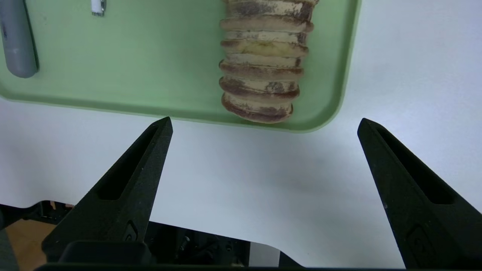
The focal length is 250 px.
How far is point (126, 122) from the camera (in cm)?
26.4
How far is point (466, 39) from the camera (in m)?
0.176
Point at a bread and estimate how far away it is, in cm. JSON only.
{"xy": [266, 25], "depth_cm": 16.1}
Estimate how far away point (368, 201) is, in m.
0.233
